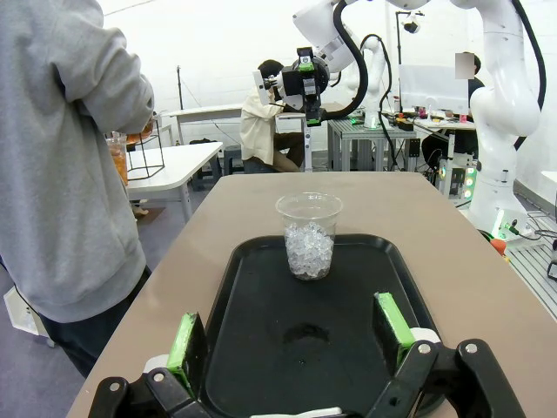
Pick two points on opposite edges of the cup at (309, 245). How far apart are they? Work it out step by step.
Real size ≈ 12.6 cm
Opposite edges: (309, 192), (309, 279)
Size in the image = 279 - 192 = 87 px
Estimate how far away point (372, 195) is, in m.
0.73
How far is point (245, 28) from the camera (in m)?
3.29
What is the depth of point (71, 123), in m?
0.36
